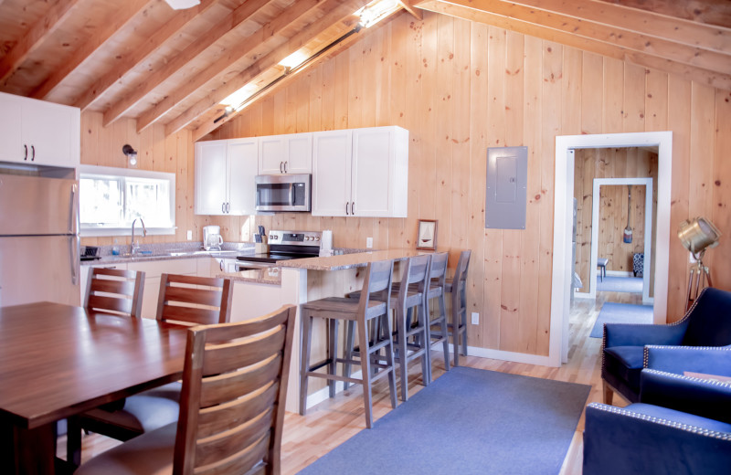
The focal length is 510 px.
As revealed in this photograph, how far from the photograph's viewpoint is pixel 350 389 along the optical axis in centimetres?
387

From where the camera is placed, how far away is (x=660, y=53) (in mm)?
3629

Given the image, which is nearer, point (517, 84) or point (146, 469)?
point (146, 469)

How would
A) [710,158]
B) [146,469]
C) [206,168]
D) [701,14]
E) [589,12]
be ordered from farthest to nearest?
[206,168], [710,158], [589,12], [701,14], [146,469]

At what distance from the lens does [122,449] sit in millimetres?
1636

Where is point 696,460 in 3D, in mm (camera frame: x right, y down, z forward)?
(1146, 773, 1757)

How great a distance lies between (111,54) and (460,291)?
12.2 ft

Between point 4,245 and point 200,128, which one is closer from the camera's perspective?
point 4,245

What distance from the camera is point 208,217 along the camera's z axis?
6.38 metres

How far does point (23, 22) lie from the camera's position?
3.74 m

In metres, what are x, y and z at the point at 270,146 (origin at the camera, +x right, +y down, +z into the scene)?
(-1.05, -1.01, 5.64)

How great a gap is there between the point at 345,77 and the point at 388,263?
2.87 metres

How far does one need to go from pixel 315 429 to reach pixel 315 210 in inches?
107

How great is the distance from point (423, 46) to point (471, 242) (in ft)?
6.62

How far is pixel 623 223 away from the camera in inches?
447

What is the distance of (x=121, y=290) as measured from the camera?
260 centimetres

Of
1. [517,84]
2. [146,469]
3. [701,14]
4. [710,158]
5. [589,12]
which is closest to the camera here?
[146,469]

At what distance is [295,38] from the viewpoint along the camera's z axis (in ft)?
15.6

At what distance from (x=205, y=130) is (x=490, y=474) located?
4990mm

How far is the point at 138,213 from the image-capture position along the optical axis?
18.0ft

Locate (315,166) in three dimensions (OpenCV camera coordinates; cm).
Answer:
(-52, -74, 534)

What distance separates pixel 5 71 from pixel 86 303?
2.58m

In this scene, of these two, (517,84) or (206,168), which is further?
(206,168)
